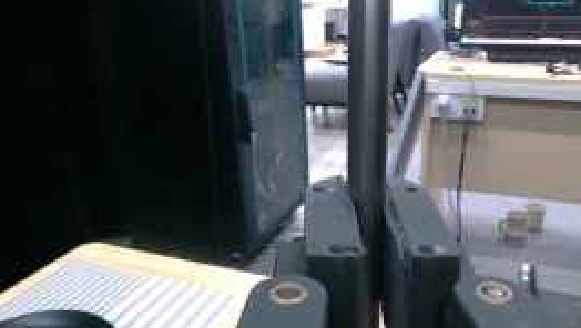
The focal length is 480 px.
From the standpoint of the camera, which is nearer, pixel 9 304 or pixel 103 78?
pixel 9 304

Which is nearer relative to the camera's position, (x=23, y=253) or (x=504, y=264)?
(x=23, y=253)

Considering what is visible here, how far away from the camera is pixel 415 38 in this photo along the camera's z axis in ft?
12.585

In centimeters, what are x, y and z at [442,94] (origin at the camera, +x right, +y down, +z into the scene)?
(50.4, -23.1, 157.7)

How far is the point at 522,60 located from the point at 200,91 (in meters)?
1.142

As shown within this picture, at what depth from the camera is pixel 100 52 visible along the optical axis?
1562mm

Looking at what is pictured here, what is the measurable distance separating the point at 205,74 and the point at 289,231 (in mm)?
902

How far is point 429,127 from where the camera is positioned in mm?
1641

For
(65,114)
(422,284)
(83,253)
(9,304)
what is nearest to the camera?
(422,284)

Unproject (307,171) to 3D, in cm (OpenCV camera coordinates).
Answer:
(8.3, 3.9, 229.3)

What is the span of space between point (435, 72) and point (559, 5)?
60.4cm

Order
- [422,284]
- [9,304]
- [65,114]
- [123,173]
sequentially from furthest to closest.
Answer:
[123,173]
[65,114]
[9,304]
[422,284]

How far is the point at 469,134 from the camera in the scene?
1589 mm

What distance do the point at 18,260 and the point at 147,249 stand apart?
1.500 ft

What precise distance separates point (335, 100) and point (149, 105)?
2.092m

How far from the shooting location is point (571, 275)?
67.24 inches

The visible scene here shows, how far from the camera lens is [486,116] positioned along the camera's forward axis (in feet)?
5.066

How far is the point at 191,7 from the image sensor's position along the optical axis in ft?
4.796

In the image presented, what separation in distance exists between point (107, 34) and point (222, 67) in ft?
1.197

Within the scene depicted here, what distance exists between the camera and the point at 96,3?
149.4 centimetres

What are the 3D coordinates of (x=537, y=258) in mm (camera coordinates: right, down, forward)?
(987, 375, 1840)

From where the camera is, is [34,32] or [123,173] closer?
[34,32]

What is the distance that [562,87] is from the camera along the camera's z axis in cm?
142.0
